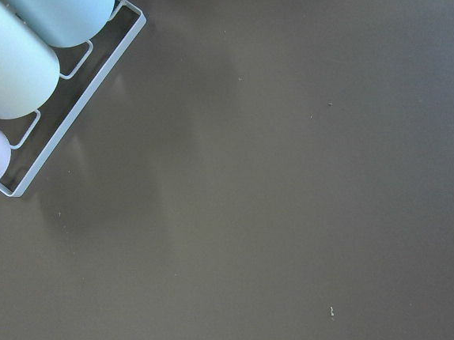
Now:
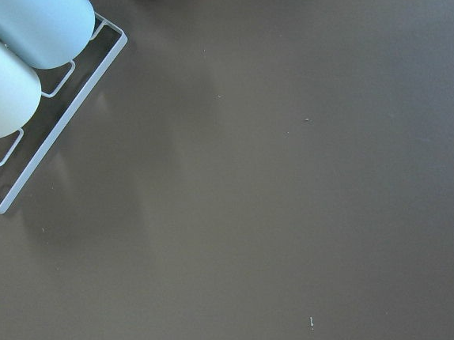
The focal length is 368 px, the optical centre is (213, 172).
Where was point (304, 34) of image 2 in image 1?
[330, 15]
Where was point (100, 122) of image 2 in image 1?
[118, 104]
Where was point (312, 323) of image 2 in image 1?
[332, 313]
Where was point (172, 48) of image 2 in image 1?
[192, 29]
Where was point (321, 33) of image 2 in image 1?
[347, 14]
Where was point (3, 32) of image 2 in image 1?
[22, 7]
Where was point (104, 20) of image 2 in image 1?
[122, 0]
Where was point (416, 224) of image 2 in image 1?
[443, 214]
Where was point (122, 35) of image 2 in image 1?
[140, 15]
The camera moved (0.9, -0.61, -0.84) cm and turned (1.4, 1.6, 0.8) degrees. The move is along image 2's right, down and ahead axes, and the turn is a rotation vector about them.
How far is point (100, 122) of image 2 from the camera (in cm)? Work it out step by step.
In image 1: (118, 104)
Lens distortion: small
With the camera's turn undone = (118, 104) rotated by (-1.4, -1.6, -0.8) degrees = (106, 114)
Shift in y = 114 - 122 = -8 px, too small to triangulate
Estimated depth: about 37.7 cm
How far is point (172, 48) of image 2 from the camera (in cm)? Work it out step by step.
In image 1: (192, 29)
Lens distortion: small
With the camera's turn undone = (192, 29) rotated by (-1.4, -1.6, -0.8) degrees = (180, 39)
Shift in y = 39 - 48 = -9 px, too small to triangulate
Estimated depth: about 38.2 cm
